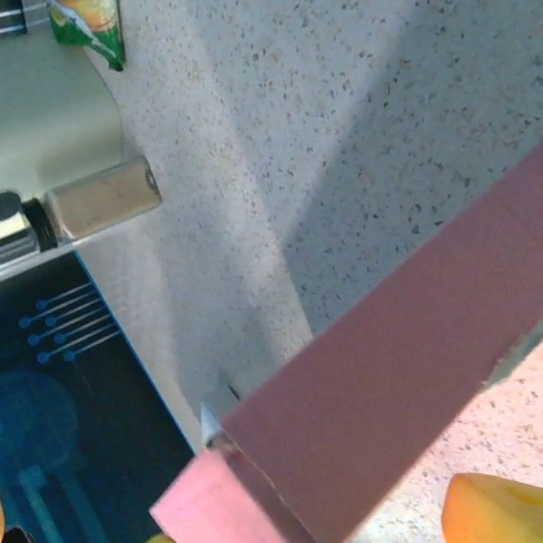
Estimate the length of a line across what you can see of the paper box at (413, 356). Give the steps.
True size ≈ 2.7 cm
Edge pixels: (356, 306), (466, 403)
Apparent size = sqrt((466 - 356)^2 + (403 - 306)^2) = 147 px
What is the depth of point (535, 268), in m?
0.109
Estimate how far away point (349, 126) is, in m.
0.207
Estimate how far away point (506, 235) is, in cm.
11.1
